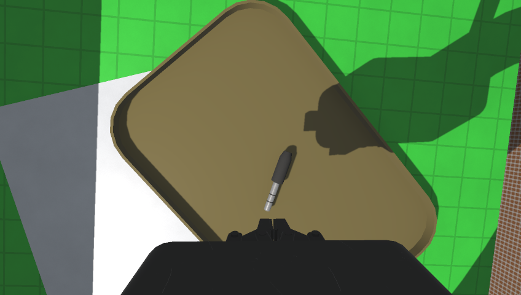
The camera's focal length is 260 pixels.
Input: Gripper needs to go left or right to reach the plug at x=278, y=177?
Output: right
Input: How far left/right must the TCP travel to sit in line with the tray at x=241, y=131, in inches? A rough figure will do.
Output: left by 1 inch
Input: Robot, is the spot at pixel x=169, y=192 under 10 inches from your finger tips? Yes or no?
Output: yes
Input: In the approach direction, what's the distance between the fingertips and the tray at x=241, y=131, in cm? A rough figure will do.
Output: about 10 centimetres
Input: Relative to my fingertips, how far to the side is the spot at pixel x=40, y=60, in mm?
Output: left by 209 millimetres
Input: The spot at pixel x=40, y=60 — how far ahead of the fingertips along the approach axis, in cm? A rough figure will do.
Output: about 10 centimetres
